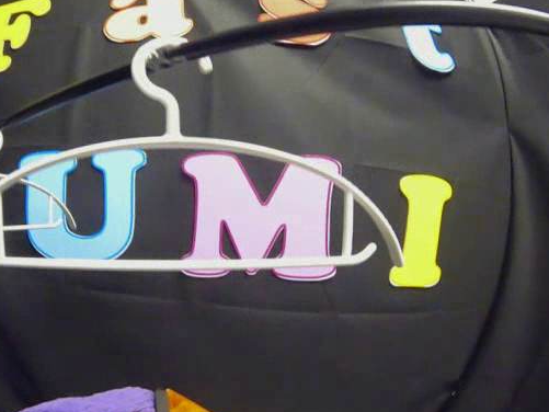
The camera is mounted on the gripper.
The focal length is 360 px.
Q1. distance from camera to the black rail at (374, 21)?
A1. About 174 millimetres from the camera.

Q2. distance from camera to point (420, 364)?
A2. About 858 millimetres from the camera.

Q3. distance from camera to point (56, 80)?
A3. About 698 millimetres from the camera.

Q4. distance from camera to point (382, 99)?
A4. About 835 millimetres from the camera.

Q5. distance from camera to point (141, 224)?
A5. About 726 millimetres from the camera.

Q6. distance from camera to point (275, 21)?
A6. About 195 millimetres from the camera.

